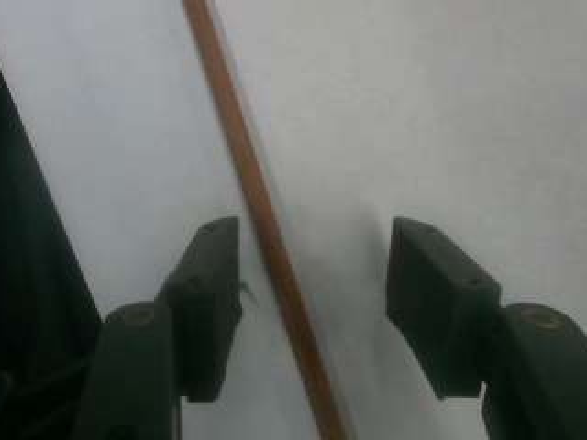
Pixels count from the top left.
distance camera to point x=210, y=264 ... 7.8 centimeters
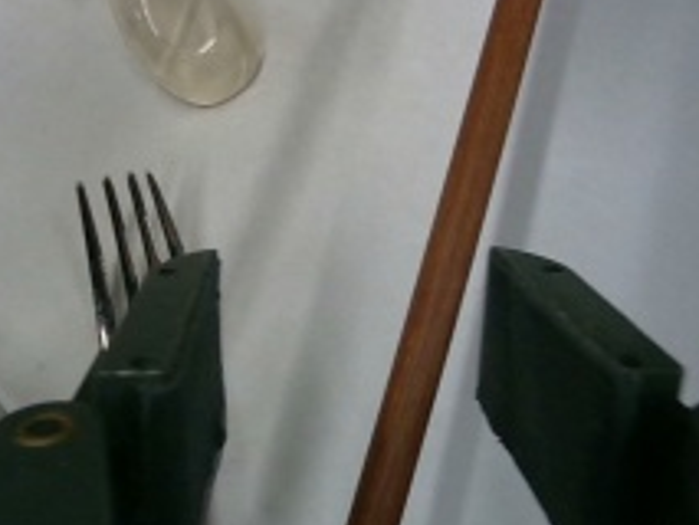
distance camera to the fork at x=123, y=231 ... 15.4 centimeters
